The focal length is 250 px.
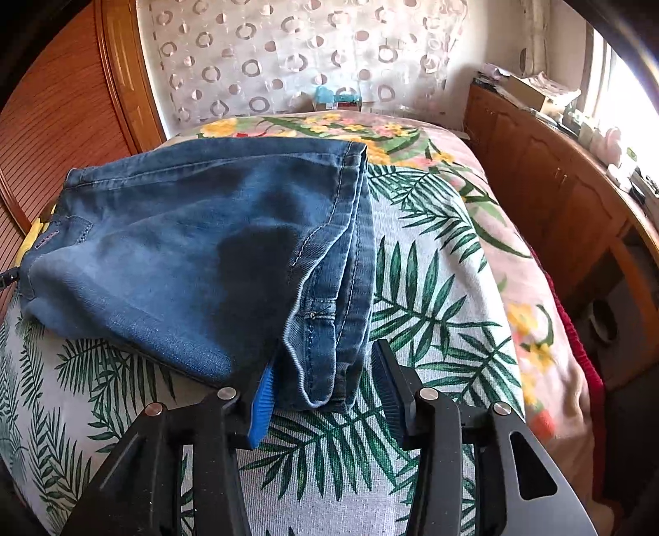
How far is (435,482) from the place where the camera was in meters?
0.043

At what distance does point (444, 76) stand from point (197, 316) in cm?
192.3

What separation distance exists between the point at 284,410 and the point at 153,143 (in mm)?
2236

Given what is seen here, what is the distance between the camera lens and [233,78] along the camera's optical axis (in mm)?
1284

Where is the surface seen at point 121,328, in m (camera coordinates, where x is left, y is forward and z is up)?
(0.123, 0.119, -0.028)

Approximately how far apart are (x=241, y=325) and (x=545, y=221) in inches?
50.33

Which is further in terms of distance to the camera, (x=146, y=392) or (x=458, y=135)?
(x=458, y=135)

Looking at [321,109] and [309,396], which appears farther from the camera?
[321,109]

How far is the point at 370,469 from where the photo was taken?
0.314 feet

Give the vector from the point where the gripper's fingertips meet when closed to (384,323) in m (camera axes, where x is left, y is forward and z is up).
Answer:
(-0.031, 0.010, 0.014)

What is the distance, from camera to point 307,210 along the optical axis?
16.9 cm

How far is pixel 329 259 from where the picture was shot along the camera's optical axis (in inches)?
5.54

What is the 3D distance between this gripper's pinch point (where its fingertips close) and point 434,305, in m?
0.068

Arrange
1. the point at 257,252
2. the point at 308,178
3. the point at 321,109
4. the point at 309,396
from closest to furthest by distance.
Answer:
1. the point at 309,396
2. the point at 257,252
3. the point at 308,178
4. the point at 321,109

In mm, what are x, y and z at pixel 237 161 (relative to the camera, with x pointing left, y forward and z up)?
(82, 213, 112)

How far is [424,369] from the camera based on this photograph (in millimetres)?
122

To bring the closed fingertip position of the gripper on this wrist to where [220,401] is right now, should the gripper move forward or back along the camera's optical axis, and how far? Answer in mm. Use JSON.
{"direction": "back", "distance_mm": 57}

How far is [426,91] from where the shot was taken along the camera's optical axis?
1285 mm

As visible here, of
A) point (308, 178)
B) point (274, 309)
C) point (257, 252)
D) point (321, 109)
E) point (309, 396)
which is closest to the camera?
point (309, 396)

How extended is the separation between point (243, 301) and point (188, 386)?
0.197 ft

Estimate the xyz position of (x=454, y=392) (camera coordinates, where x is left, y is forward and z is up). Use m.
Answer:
(-0.065, 0.112, -0.056)

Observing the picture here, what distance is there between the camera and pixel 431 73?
1171 mm

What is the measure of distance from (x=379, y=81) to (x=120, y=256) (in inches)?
70.55

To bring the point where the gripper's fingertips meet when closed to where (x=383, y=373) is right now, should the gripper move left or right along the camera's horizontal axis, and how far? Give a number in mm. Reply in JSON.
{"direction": "right", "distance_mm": 21}

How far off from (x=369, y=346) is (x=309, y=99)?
1838mm

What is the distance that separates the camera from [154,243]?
167 millimetres

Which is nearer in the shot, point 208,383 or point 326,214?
point 208,383
